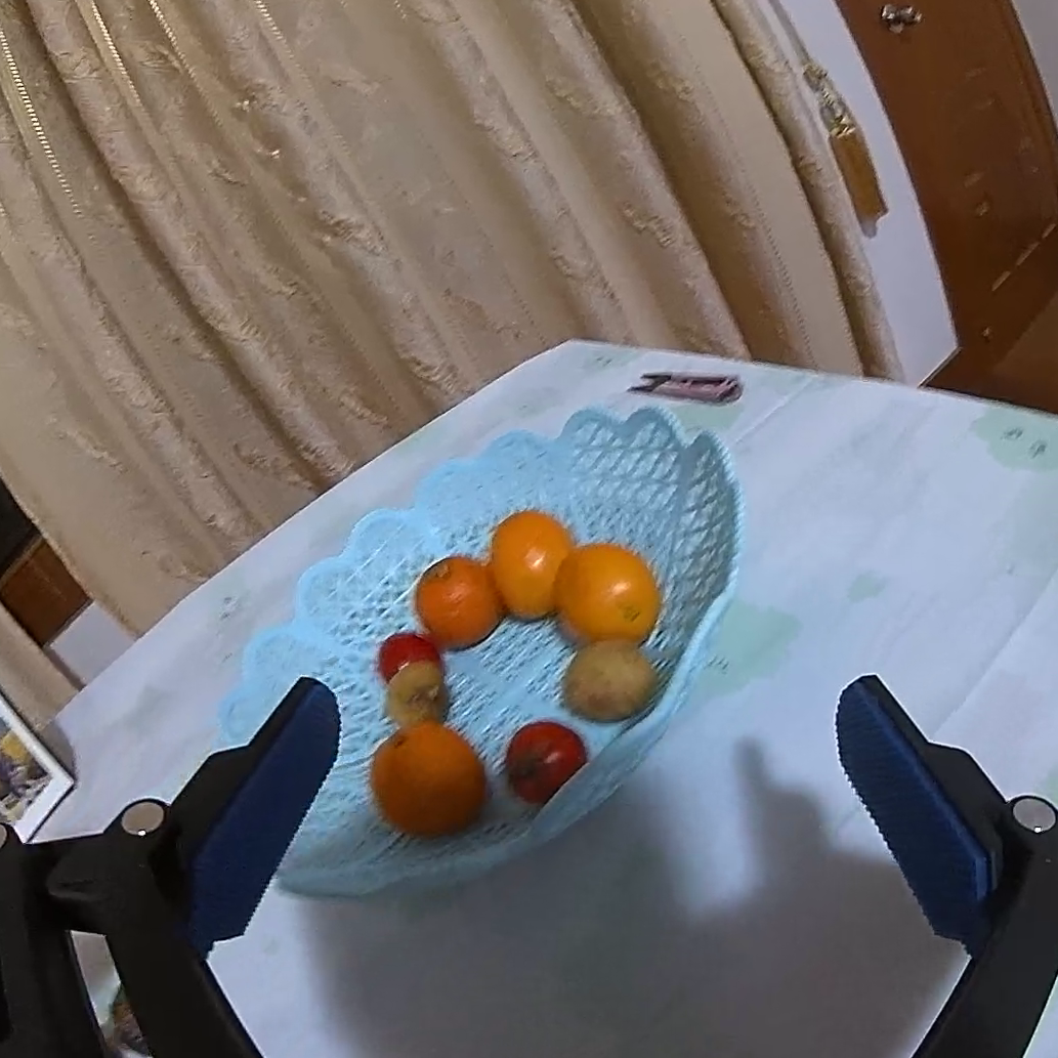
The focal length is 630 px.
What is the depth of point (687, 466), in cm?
21.7
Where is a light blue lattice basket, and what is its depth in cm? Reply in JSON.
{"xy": [631, 482], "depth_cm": 25.0}
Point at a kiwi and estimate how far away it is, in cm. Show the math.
Pixel: (608, 677)
Endpoints: (609, 641), (609, 721)
Span in the image = 721 − 641 = 80 px
Actual span ≈ 2.4 cm
Depth = focal length × actual span ÷ span in the image = 630 × 2.4 ÷ 80 = 18.9 cm
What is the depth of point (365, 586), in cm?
28.2
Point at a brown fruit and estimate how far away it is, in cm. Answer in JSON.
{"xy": [415, 695], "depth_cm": 21.8}
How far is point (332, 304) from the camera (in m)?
0.68
